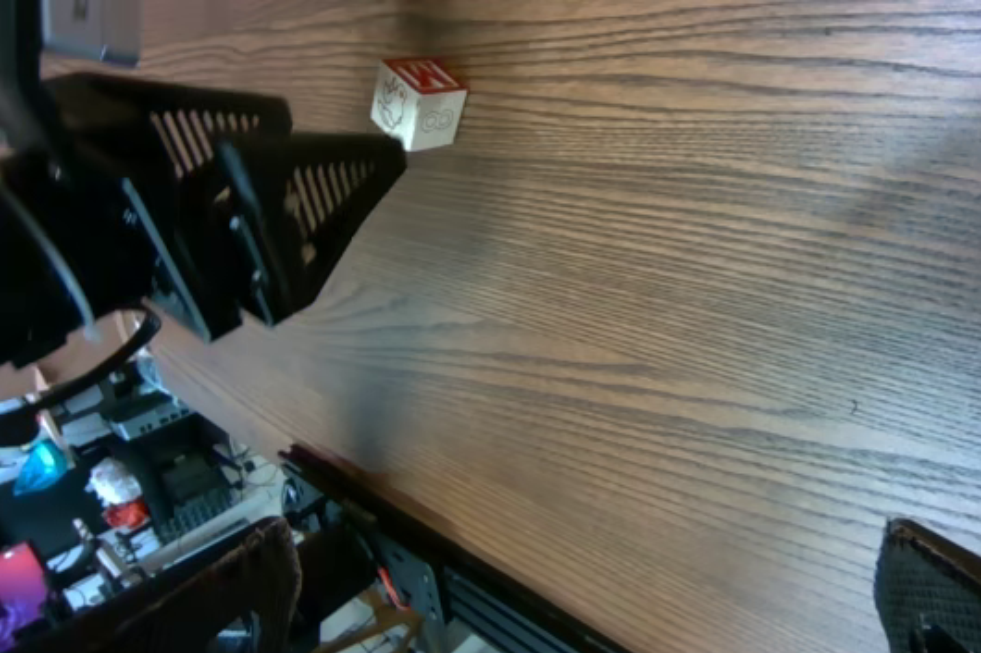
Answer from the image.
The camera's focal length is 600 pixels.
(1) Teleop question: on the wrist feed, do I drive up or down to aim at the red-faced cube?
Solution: up
